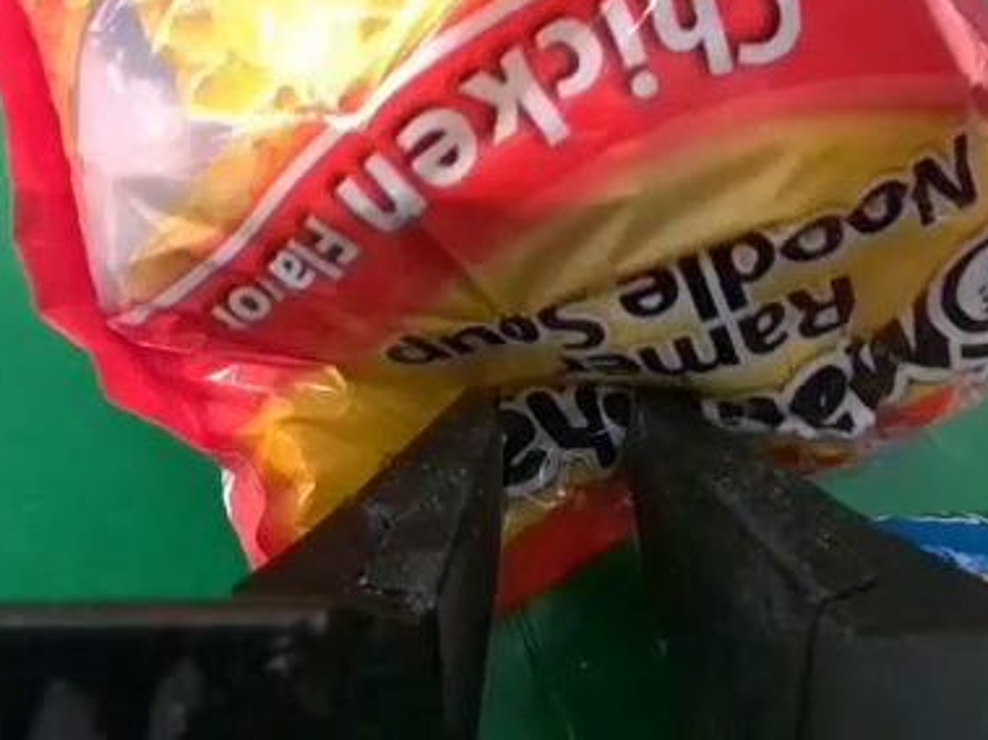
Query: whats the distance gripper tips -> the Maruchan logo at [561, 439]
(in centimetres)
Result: 1.1 centimetres
